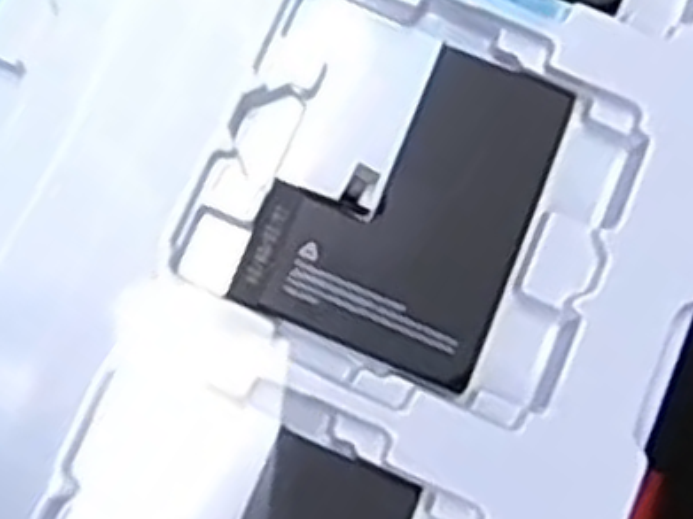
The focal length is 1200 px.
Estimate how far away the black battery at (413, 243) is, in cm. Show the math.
Endpoints: (461, 51), (342, 347)
Physical size ≈ 7.5 cm
Size in pixels = √((461 - 342)² + (347 - 51)²) = 319 px
Distance = focal length × physical size / size in pixels = 1200 × 7.5 / 319 = 28.2 cm
